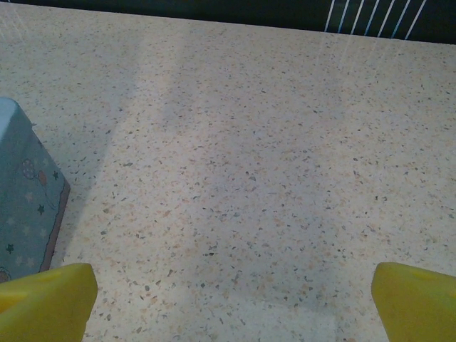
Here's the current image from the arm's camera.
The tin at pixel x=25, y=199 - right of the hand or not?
nope
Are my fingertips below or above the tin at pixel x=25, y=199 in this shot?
below
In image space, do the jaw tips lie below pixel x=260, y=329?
nope
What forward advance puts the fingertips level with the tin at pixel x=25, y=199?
2.4 in
